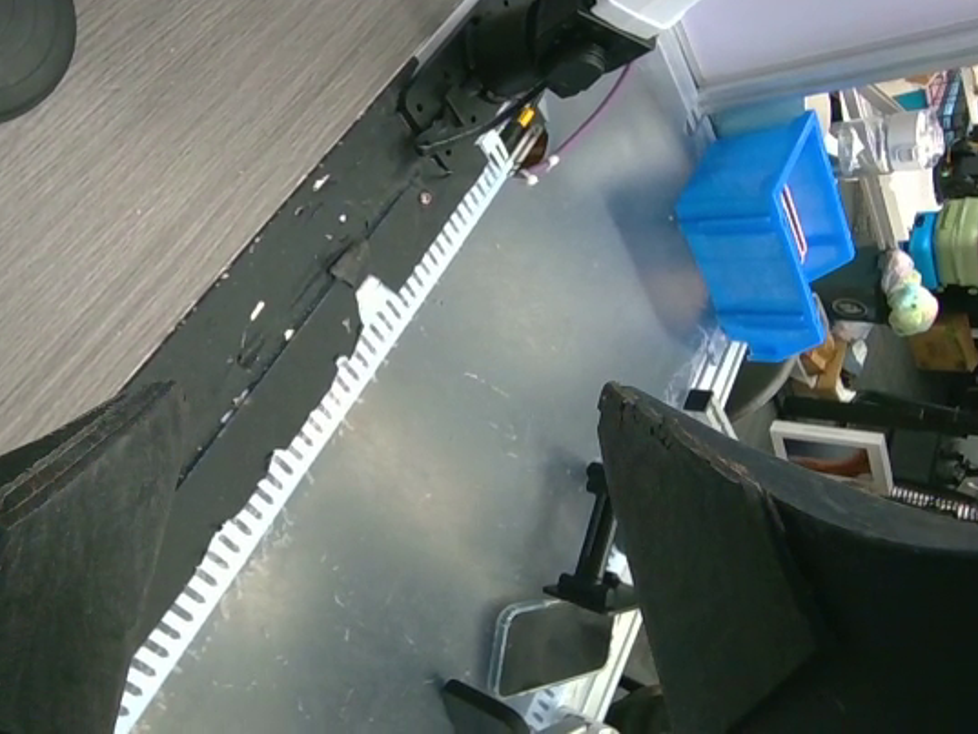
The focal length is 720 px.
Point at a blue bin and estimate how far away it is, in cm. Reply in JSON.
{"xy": [758, 265], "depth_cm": 75.4}
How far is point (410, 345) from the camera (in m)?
0.517
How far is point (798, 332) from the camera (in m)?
0.785
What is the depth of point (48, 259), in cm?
35.2
